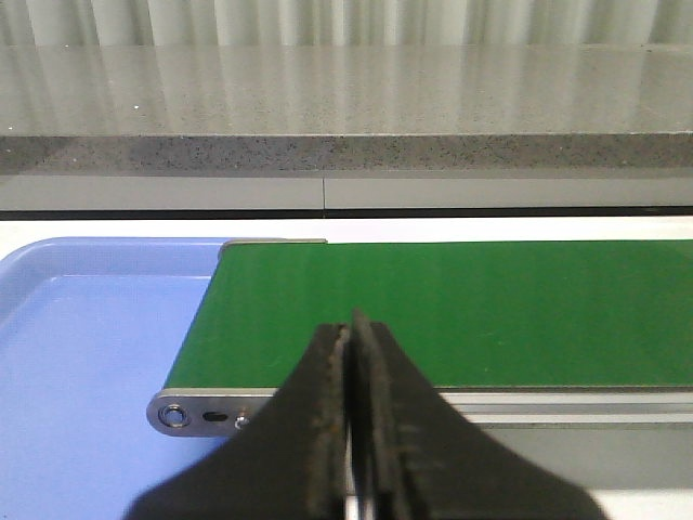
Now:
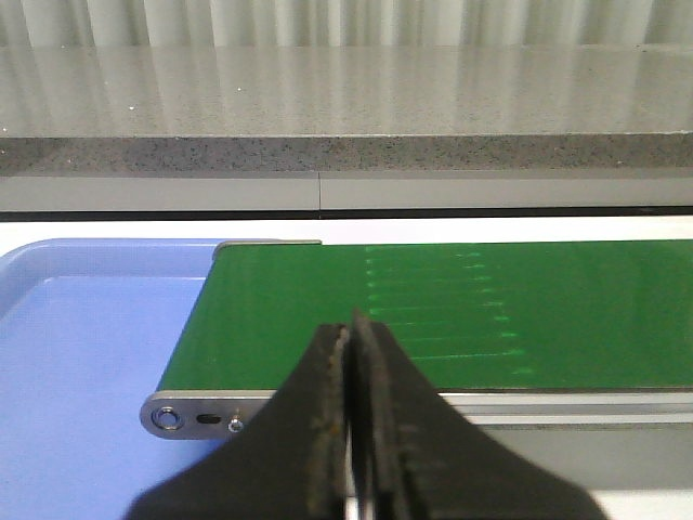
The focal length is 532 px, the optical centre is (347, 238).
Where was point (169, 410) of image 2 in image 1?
[176, 407]
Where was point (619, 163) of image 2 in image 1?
[624, 162]
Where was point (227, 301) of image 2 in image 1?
[233, 300]
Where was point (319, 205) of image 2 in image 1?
[324, 204]
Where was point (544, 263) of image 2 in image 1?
[549, 263]
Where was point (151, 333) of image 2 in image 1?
[156, 331]
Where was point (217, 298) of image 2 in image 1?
[222, 296]
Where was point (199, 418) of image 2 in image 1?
[206, 416]
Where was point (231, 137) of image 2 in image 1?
[235, 136]
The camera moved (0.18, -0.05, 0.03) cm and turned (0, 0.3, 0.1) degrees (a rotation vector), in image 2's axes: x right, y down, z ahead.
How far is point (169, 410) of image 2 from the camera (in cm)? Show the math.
In image 1: (176, 407)
Lens distortion: small
With the camera's turn undone = (176, 407) rotated by (0, -0.3, -0.1) degrees = (173, 408)
Parallax in x = 173 - 169 = 4 px, too small to triangulate
Depth by eye ~ 25.6 cm
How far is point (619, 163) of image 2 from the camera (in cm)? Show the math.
In image 1: (624, 162)
Lens distortion: small
With the camera's turn undone = (624, 162) rotated by (0, -0.3, -0.1) degrees = (620, 162)
Parallax in x = 620 - 619 = 1 px, too small to triangulate
Depth by eye ~ 54.5 cm
